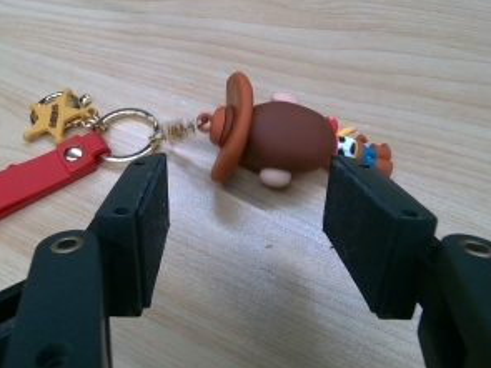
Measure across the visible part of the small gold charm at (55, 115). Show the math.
True size ≈ 2.7 cm
Endpoints: (26, 139), (75, 100)
Apparent size = √((75 - 26)² + (139 - 100)²) = 63 px
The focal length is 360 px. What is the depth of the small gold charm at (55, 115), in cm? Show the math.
Depth = focal length × true size / apparent size = 360 × 2.7 / 63 = 15.4 cm
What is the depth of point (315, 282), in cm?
12.1
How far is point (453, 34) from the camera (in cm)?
18.8
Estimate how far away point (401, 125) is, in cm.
15.6
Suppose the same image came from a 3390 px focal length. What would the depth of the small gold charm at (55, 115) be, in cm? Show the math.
Depth = focal length × true size / apparent size = 3390 × 2.7 / 63 = 145.3 cm
